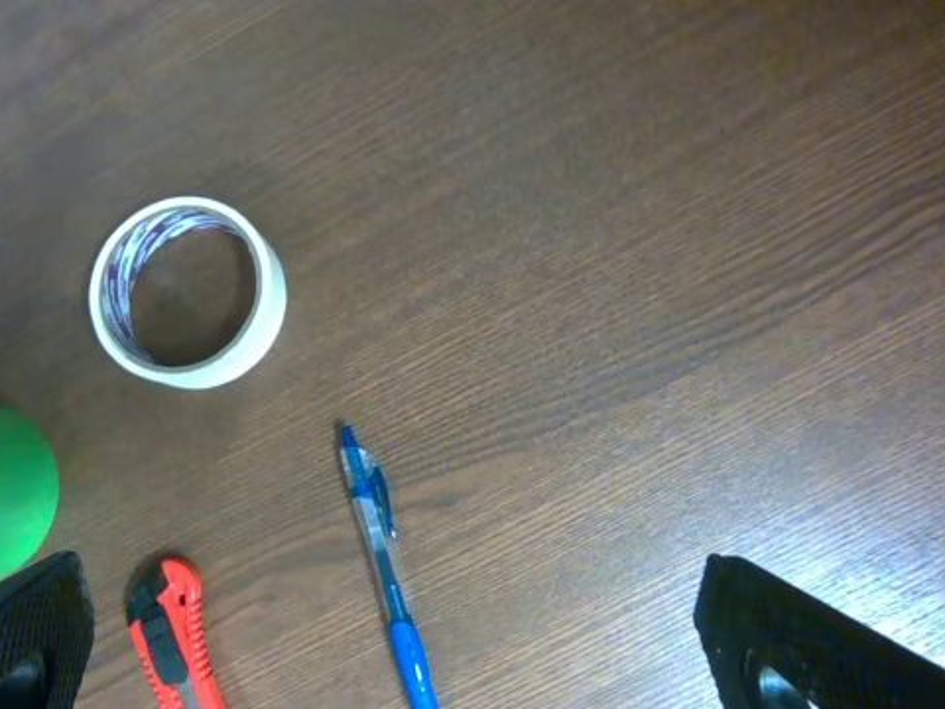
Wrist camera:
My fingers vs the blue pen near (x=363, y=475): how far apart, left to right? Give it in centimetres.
Left 1.8 centimetres

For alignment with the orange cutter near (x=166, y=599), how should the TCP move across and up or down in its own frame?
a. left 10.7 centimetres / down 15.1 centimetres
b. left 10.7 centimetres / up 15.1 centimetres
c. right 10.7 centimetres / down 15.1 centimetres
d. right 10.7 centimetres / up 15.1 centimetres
a

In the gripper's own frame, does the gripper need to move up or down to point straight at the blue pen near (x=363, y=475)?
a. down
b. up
a

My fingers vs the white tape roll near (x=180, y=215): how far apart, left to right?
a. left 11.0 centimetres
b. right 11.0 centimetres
a

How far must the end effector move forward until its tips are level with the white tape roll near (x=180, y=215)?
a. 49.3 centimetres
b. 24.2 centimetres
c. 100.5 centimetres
b

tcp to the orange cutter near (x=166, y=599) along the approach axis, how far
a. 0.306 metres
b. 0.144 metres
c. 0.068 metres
b

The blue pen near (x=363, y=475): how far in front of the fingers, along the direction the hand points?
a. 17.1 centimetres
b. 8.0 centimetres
a

